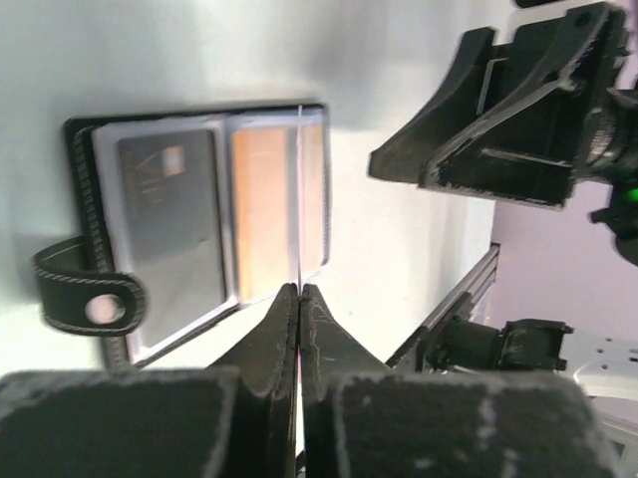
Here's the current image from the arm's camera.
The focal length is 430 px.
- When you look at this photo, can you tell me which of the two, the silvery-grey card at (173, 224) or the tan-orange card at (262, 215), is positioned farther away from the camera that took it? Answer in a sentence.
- Between the silvery-grey card at (173, 224) and the tan-orange card at (262, 215), the more distant from the lens is the tan-orange card.
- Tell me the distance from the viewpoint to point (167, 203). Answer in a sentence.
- The camera is separated from point (167, 203) by 0.174 meters.
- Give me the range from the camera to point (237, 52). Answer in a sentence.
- In this image, the depth of point (237, 52) is roughly 0.202 meters.
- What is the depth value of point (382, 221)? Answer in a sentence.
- Looking through the camera, point (382, 221) is about 0.372 meters away.
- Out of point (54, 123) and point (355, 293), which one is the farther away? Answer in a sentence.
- Ranking point (54, 123) and point (355, 293) by depth, the farther comes out as point (355, 293).
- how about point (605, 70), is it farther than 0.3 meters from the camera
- No
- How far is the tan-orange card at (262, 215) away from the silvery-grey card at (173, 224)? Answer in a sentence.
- A string stretched from the tan-orange card at (262, 215) to the silvery-grey card at (173, 224) would measure 0.051 meters.
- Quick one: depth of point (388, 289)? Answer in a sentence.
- The distance from the camera to point (388, 289) is 0.411 meters.
